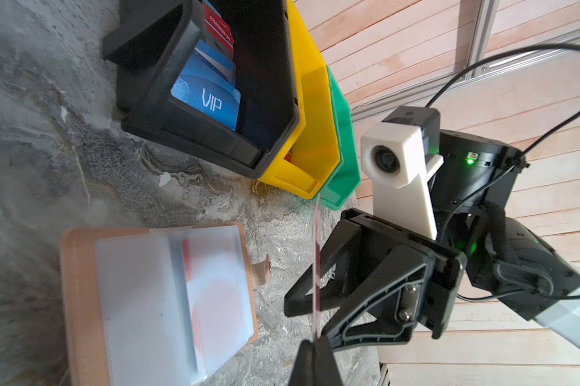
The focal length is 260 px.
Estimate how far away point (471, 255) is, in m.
0.25
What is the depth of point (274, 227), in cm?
31.4
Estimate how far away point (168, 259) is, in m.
0.17
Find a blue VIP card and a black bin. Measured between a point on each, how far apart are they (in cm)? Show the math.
Blue VIP card: pixel (202, 88), depth ≈ 20.9 cm
Black bin: pixel (151, 44), depth ≈ 15.1 cm
Offset across the image ≈ 0.5 cm
Depth offset = 20.9 − 15.1 = 5.8 cm
Distance = √(offset across the image² + depth offset²) = √(0.5² + 5.8²) = 5.8 cm
